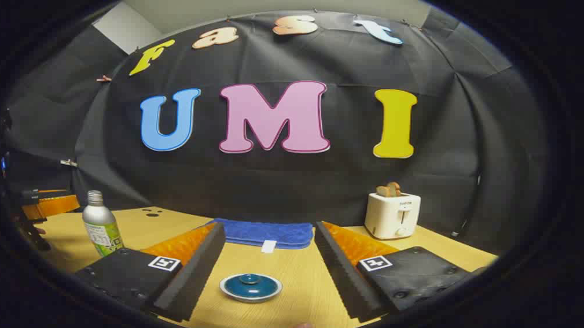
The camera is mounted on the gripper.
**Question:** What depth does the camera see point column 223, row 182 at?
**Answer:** 58.0 centimeters

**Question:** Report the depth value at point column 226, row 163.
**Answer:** 57.1 centimeters

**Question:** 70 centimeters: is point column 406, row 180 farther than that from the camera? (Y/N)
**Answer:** N

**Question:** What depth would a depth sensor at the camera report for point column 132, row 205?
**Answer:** 57.8 centimeters

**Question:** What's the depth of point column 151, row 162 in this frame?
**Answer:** 59.4 centimeters

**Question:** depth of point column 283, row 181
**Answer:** 56.4 centimeters

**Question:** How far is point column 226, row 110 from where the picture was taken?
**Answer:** 54.7 centimeters

